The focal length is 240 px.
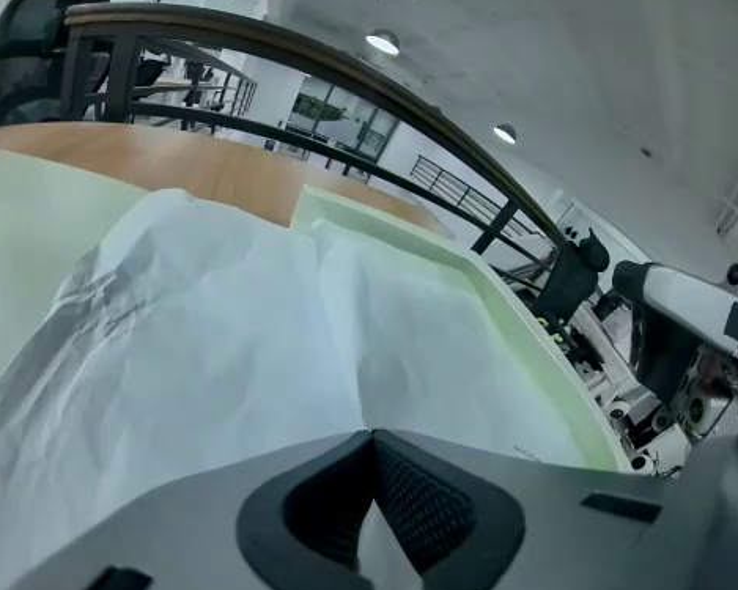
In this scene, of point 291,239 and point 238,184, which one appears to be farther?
point 238,184

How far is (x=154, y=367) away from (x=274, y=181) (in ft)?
1.040

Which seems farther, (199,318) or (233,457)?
(199,318)

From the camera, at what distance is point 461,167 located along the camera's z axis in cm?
549.3

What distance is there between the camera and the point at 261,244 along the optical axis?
18.2 cm

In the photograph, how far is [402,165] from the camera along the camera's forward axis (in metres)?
5.751

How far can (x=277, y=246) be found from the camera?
0.624 feet

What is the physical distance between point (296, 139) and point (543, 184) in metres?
7.056

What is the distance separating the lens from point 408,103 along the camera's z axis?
53.2cm

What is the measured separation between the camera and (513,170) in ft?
17.065

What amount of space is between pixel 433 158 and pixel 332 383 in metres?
6.701

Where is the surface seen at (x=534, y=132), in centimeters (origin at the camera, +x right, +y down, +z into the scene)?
(362.8, -367.2, 420.6)

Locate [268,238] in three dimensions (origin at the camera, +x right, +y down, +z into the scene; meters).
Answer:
(-0.084, -0.049, 0.191)

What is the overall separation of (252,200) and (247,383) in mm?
227

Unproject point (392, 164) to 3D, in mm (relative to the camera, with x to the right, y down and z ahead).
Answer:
(602, -3334, 5736)

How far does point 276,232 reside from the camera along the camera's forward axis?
0.657 feet

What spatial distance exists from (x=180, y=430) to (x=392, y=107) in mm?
730

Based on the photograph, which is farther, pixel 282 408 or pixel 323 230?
pixel 323 230

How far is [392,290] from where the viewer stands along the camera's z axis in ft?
0.632

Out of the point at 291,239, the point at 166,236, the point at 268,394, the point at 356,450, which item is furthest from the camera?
the point at 291,239

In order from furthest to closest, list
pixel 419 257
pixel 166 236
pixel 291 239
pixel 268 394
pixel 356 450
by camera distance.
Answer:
1. pixel 419 257
2. pixel 291 239
3. pixel 166 236
4. pixel 268 394
5. pixel 356 450

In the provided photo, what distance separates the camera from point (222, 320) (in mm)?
125

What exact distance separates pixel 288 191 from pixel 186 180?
5.39 inches
